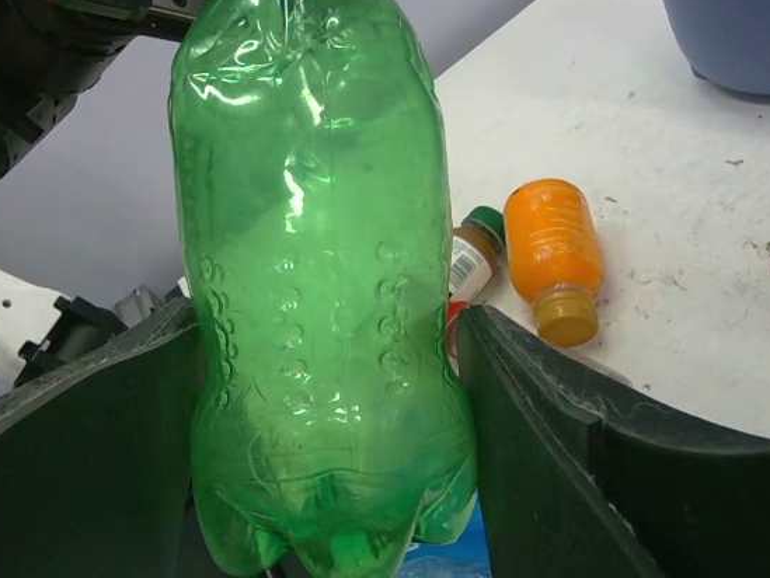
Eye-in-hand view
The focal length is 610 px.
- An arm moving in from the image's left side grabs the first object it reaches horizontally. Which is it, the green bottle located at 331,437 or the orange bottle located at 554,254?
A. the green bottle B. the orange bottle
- A.
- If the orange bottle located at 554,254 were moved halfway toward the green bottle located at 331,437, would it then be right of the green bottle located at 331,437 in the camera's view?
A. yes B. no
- A.
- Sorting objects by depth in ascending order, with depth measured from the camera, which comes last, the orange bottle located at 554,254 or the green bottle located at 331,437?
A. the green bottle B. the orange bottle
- B.
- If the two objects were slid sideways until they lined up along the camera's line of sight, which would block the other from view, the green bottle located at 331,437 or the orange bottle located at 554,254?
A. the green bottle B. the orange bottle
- A.
